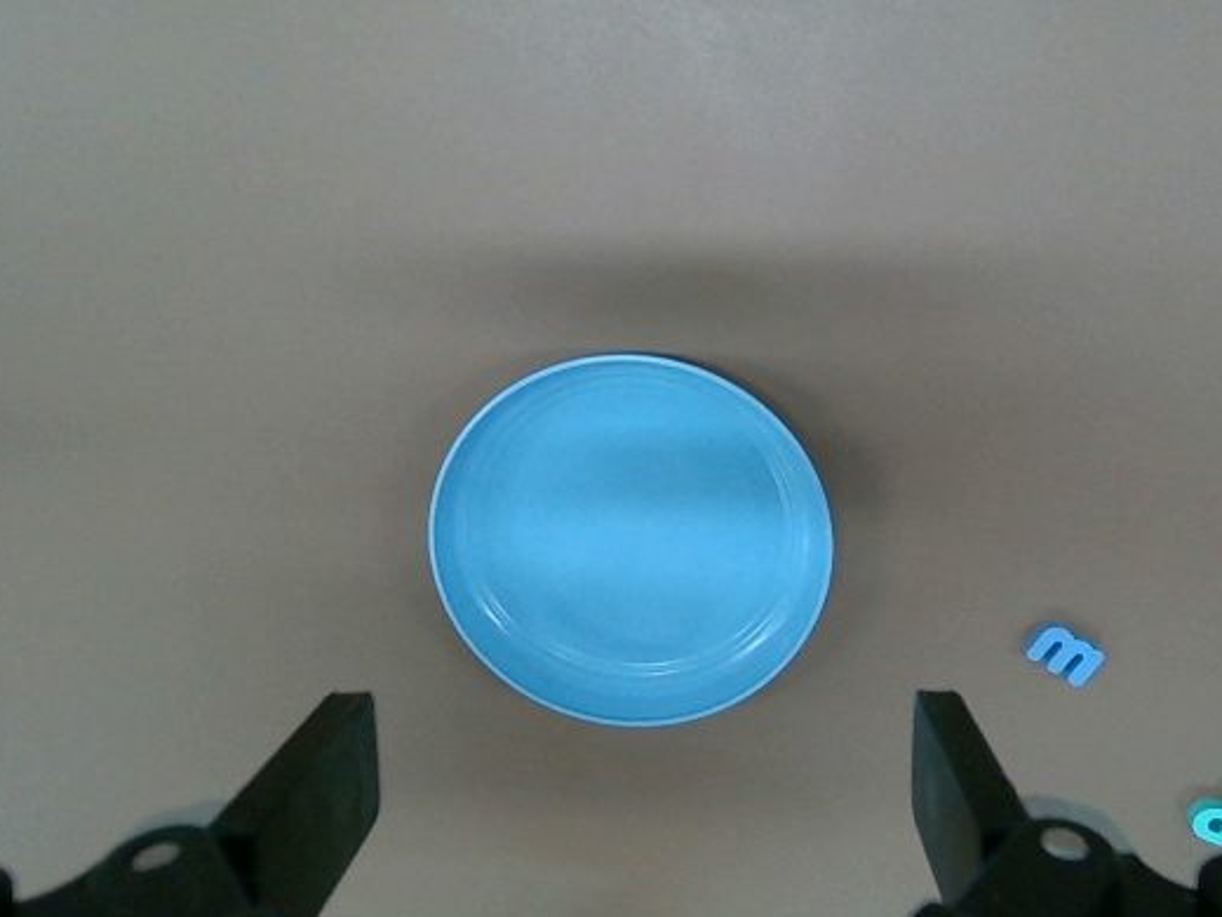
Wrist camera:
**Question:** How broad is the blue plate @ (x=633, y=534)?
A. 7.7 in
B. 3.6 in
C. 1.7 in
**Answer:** A.

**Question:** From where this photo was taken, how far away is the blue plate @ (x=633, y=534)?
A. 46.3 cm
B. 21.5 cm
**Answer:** A.

